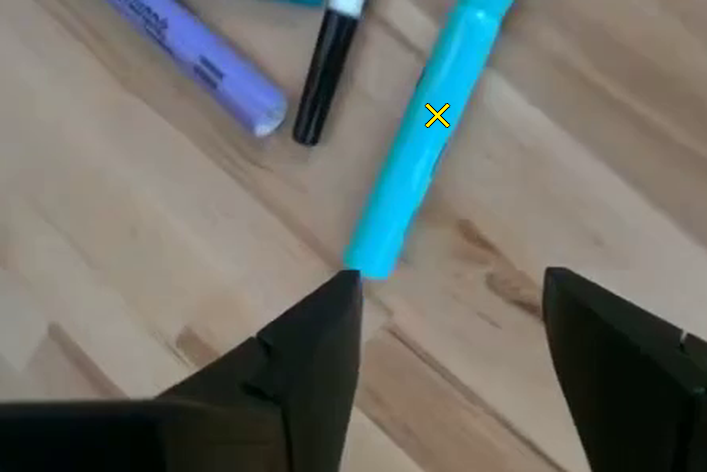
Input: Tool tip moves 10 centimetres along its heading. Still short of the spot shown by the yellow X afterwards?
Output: No.
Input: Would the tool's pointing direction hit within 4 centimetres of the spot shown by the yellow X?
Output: Yes.
